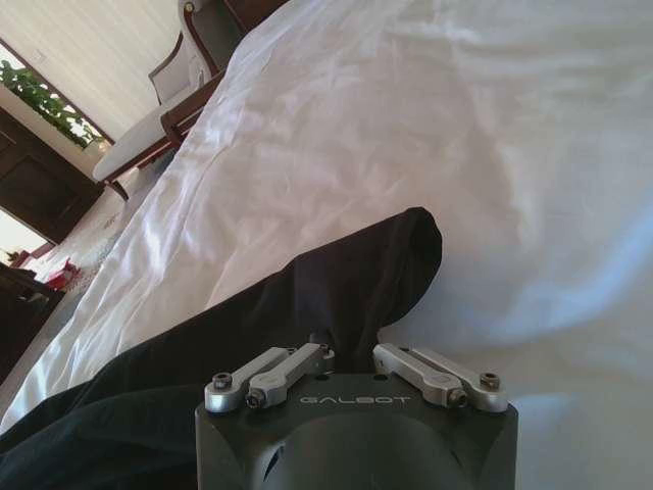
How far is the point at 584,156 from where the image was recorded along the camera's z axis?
255 mm

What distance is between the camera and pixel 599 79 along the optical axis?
30.4 cm

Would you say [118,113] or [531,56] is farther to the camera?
[118,113]

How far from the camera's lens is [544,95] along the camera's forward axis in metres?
0.33

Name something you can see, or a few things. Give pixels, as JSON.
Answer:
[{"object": "black clothes", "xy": [307, 296]}]

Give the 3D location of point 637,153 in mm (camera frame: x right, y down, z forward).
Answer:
(185, -56, 232)

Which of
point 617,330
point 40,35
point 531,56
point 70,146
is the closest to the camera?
point 617,330

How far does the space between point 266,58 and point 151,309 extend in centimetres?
75.2

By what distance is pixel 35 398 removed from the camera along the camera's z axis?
49.6cm

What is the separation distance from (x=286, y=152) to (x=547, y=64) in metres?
0.31

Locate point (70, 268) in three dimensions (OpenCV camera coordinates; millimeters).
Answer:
(-2010, 163, 3181)

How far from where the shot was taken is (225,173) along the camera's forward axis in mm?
589

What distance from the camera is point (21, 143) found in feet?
13.90

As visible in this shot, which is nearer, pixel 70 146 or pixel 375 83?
pixel 375 83

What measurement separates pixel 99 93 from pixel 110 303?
408.5 cm

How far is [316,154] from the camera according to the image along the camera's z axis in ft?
1.58

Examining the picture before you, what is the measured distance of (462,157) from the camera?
13.38 inches

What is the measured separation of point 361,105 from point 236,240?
22.8cm
